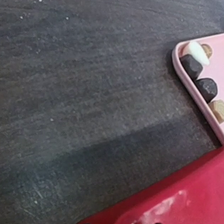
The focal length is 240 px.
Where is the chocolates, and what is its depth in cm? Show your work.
Location: (206, 85)
Edge pixels: (202, 78), (214, 98)
Apparent size = √((214 - 202)² + (98 - 78)²) = 23 px
True size ≈ 2.5 cm
Depth = focal length · true size / apparent size = 240 · 2.5 / 23 = 26.1 cm
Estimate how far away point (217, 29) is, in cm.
38.9
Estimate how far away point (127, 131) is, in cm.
19.1
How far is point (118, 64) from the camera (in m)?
0.219
